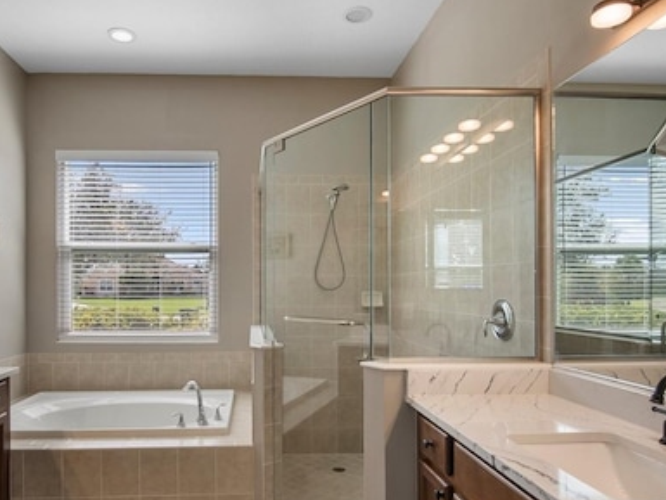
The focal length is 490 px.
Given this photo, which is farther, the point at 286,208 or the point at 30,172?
the point at 30,172

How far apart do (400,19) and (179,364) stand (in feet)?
8.70

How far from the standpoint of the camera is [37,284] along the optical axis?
335 cm

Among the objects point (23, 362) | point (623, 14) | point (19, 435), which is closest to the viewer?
point (623, 14)

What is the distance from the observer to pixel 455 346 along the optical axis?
224 centimetres

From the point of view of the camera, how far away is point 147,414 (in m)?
3.13

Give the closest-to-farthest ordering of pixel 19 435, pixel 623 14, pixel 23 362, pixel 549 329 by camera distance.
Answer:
pixel 623 14, pixel 549 329, pixel 19 435, pixel 23 362

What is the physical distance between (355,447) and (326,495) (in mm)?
390

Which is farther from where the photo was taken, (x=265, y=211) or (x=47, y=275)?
(x=47, y=275)

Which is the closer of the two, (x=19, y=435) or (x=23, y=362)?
(x=19, y=435)

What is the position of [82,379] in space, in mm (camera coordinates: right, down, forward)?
(-1824, 941, 3300)

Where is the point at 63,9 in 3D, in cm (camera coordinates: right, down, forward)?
(-152, -134, 272)

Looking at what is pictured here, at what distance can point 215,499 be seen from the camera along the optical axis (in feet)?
7.74

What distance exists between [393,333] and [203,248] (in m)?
1.97

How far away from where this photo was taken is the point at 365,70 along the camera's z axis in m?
3.70

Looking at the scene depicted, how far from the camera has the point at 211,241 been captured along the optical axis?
3621 millimetres

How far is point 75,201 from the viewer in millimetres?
3495

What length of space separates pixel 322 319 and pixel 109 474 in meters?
1.35

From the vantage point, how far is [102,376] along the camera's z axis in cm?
333

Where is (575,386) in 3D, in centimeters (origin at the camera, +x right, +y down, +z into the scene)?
(81, 47, 175)

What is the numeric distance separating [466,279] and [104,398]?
8.07ft

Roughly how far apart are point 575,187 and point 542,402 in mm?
751

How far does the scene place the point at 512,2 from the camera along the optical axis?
88.3 inches
